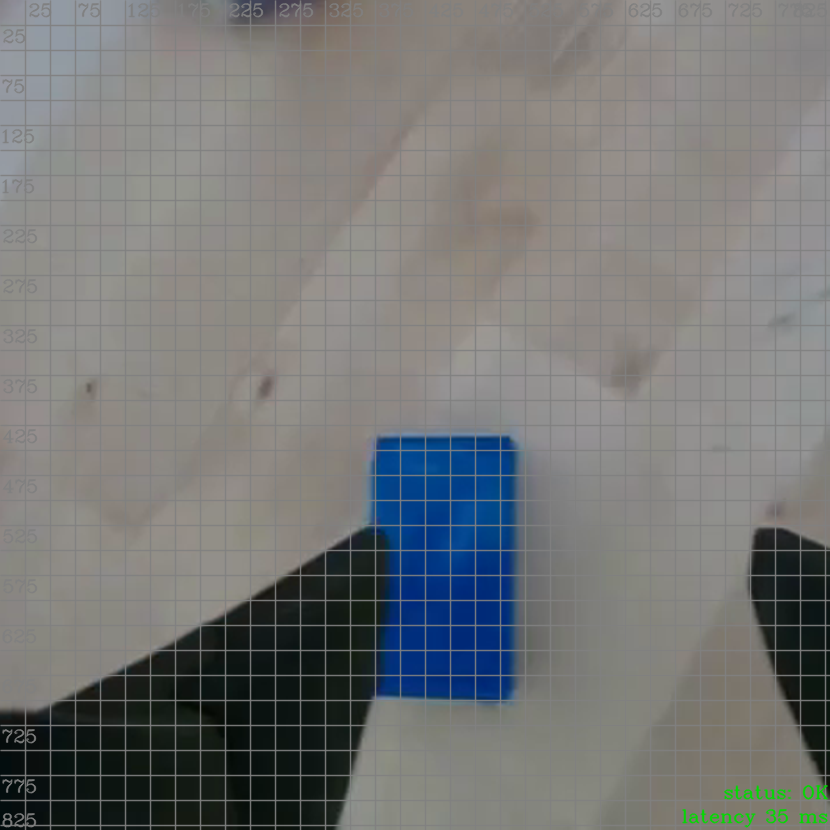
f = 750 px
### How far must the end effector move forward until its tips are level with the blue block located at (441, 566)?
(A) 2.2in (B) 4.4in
A

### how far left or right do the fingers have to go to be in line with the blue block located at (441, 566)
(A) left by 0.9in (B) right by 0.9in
A

